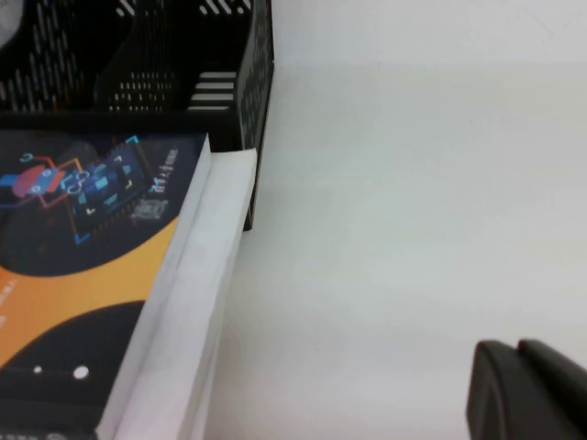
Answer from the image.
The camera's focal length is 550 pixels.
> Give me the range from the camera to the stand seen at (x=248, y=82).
Maybe 36 centimetres.
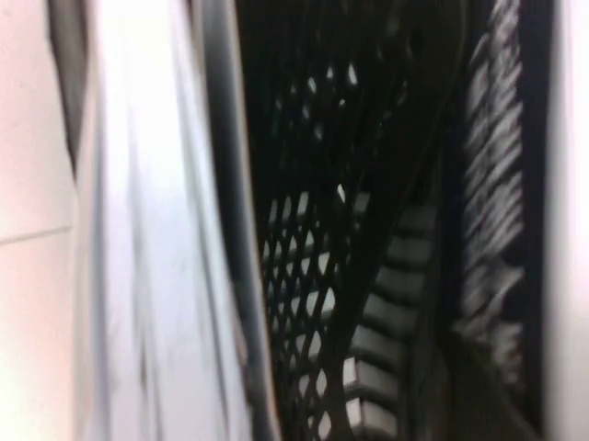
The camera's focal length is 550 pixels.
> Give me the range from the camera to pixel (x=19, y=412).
Maybe 32 centimetres.
